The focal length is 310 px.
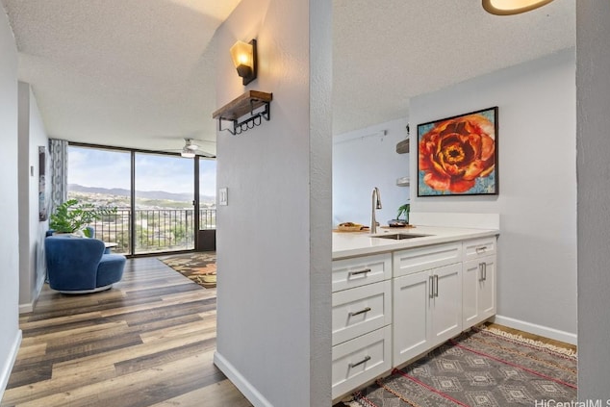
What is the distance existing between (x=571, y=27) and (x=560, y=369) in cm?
226

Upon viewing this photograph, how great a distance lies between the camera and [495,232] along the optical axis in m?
2.73

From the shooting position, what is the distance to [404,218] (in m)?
4.17

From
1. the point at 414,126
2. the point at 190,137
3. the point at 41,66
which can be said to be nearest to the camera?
the point at 41,66

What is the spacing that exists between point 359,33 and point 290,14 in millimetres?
931

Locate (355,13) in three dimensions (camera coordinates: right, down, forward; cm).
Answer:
(31, -118, 193)

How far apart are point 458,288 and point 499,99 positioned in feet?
5.66

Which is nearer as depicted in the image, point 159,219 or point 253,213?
point 253,213

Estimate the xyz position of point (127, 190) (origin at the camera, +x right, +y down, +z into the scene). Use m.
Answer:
(-3.70, -0.26, 6.48)

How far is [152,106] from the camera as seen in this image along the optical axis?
377cm

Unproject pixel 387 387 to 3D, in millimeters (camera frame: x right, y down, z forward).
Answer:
(481, 1076, 1809)

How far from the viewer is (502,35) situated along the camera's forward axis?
2181 mm

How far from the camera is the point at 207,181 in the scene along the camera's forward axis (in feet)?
24.6

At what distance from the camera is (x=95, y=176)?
622 centimetres

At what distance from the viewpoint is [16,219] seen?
229 cm

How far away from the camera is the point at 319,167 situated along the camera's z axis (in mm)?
1339

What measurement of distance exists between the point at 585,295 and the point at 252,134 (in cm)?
151

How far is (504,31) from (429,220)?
178 centimetres

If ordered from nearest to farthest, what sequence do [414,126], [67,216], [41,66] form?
[41,66], [414,126], [67,216]

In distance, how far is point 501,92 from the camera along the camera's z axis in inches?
108

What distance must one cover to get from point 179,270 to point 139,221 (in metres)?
2.35

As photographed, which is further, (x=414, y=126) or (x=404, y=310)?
(x=414, y=126)

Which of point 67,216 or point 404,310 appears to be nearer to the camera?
point 404,310
